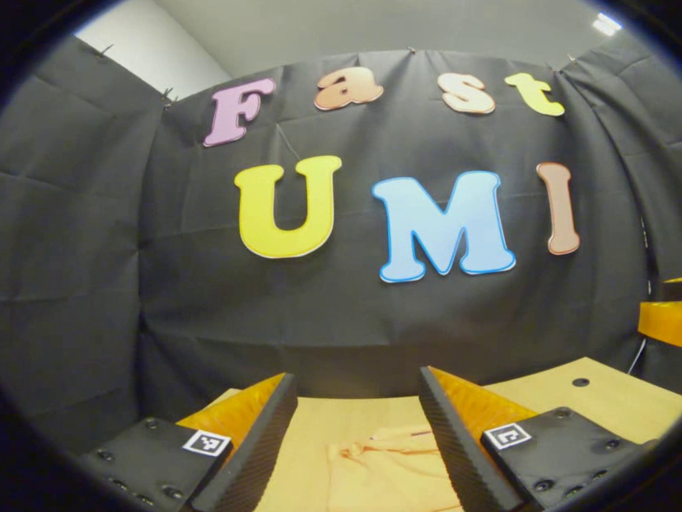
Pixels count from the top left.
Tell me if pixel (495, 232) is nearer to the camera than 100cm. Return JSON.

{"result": true}

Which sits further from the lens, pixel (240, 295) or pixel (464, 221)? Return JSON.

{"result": "pixel (240, 295)"}

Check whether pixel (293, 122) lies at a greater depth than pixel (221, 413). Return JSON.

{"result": true}

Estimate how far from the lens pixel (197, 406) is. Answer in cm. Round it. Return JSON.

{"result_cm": 75}

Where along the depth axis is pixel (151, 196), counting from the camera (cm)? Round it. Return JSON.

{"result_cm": 83}

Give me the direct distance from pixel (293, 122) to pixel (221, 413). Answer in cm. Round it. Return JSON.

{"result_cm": 91}

